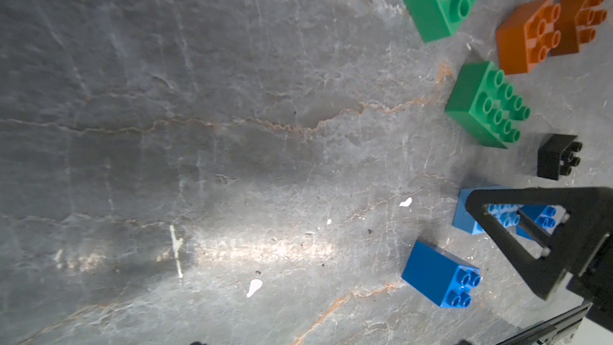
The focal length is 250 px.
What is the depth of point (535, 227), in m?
0.22
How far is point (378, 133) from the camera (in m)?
0.15
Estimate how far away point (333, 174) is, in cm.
14.7
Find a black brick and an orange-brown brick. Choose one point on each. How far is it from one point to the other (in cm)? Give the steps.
Black brick: at (557, 156), depth ≈ 24.6 cm
Orange-brown brick: at (528, 35), depth ≈ 16.7 cm
Offset in the image plane ≈ 10.9 cm
Depth offset = 24.6 − 16.7 = 7.9 cm
Straight-line distance = √(offset in the image plane² + depth offset²) = √(10.9² + 7.9²) = 13.5 cm
